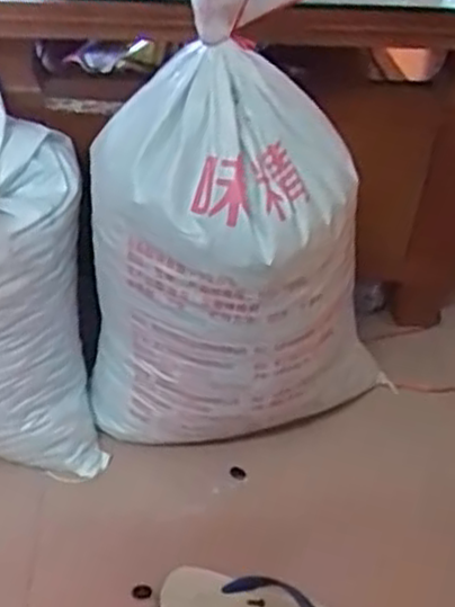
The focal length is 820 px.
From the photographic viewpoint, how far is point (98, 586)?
1.046 m

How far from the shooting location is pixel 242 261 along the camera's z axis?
832 mm

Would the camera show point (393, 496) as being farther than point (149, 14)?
Yes

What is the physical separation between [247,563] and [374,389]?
12.58 inches

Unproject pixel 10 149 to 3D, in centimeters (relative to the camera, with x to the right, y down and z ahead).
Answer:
(-26.0, -18.5, 96.8)

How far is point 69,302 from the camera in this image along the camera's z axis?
39.72 inches

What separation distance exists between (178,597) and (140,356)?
0.901 feet

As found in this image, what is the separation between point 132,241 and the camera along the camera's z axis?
34.60 inches

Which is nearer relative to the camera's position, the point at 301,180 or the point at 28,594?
the point at 301,180

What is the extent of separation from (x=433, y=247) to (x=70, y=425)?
1.905ft

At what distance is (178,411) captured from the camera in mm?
1009

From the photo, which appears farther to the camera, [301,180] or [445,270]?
[445,270]

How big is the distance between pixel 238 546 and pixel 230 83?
1.859 ft

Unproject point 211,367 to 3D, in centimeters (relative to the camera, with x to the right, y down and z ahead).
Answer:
(-1.9, 7.4, 95.1)

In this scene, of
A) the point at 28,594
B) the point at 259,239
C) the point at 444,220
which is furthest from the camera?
the point at 444,220

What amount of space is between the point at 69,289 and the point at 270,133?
322 millimetres

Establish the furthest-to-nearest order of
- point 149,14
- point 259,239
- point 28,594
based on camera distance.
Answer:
1. point 28,594
2. point 149,14
3. point 259,239

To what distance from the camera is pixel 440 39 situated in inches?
39.67

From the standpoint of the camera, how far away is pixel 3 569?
1074 mm

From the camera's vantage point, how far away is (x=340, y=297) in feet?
3.197

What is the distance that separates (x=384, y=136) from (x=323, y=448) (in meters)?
0.424

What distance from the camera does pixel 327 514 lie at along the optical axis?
41.69 inches

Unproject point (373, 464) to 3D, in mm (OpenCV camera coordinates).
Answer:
(193, 213, 1104)
